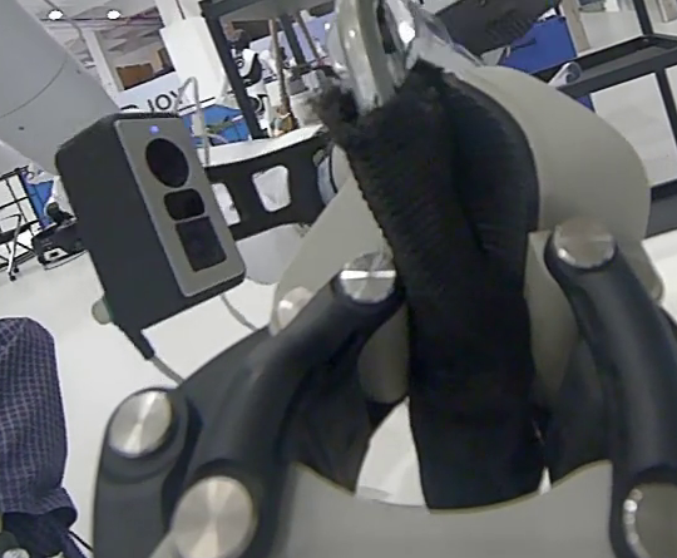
**Question:** what is distance of pixel (613, 268) to the camera
**Answer:** 82 mm

**Question:** Straight-line distance, pixel (191, 449) to pixel (512, 213)?
**Answer:** 50 mm

**Question:** So how far away from us is pixel (191, 449) in this picture?
**Answer:** 80 mm

**Question:** Find the distance between pixel (208, 494) and the camera.
**Answer:** 72 mm

**Question:** How long would a straight line from pixel (415, 233) to pixel (208, 494) be?
**Answer:** 42 mm

**Question:** How far from the camera would you say pixel (512, 213) is?
**Answer:** 87 mm

**Question:** Guess how far pixel (415, 233) is from the lens.
**Answer:** 94 mm

